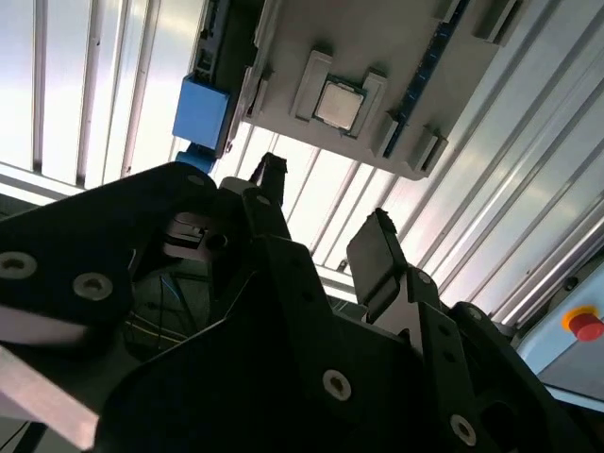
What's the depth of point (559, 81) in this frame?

The depth is 12.1 inches.

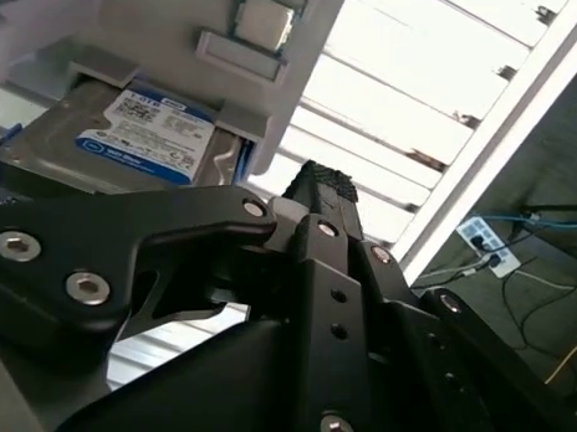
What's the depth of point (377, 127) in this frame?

The depth is 14.1 inches.

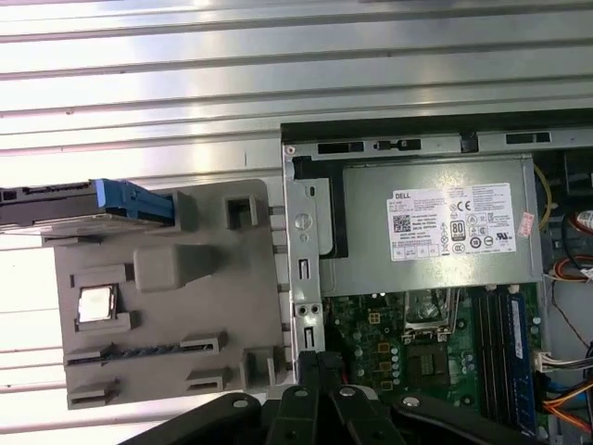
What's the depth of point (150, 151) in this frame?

The depth is 14.9 inches.

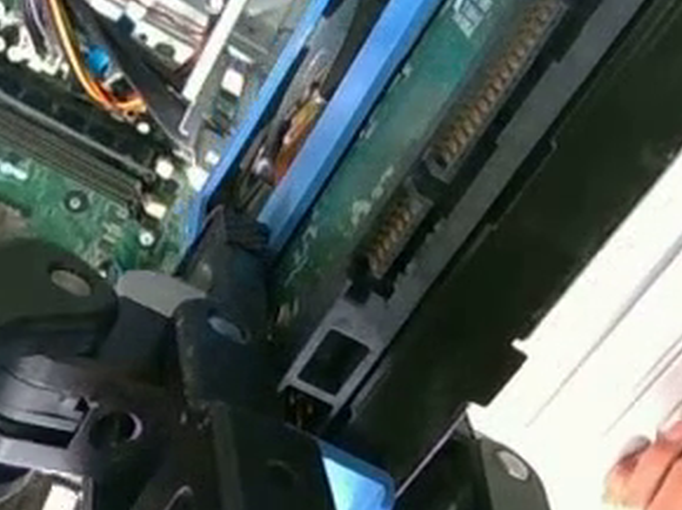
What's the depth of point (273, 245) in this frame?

The depth is 6.2 inches.

